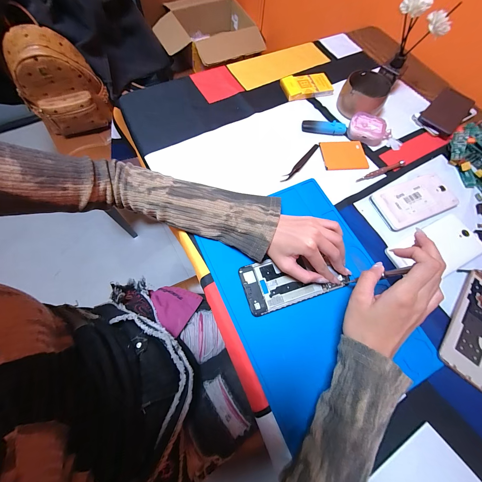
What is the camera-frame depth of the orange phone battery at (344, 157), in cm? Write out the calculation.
Opposite edges: (322, 156), (365, 154)
True size across the view ≈ 8.2 cm
Size in pixels = sqrt((365 - 322)^2 + (156 - 154)^2) = 43 px
Focal length ≈ 220 px
Depth = focal length * true size / size in pixels = 220 * 8.2 / 43 = 42.0 cm
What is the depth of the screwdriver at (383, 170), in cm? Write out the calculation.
Opposite edges: (356, 180), (405, 163)
True size across the view ≈ 9.4 cm
Size in pixels = sqrt((405 - 356)^2 + (180 - 163)^2) = 52 px
Depth = focal length * true size / size in pixels = 220 * 9.4 / 52 = 39.8 cm
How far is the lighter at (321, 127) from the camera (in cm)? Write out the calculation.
Opposite edges: (301, 126), (347, 129)
True size across the view ≈ 8.8 cm
Size in pixels = sqrt((347 - 301)^2 + (129 - 126)^2) = 46 px
Depth = focal length * true size / size in pixels = 220 * 8.8 / 46 = 42.1 cm
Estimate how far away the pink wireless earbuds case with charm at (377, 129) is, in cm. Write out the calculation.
Opposite edges: (349, 123), (401, 144)
True size across the view ≈ 10.9 cm
Size in pixels = sqrt((401 - 349)^2 + (144 - 123)^2) = 56 px
Depth = focal length * true size / size in pixels = 220 * 10.9 / 56 = 42.8 cm
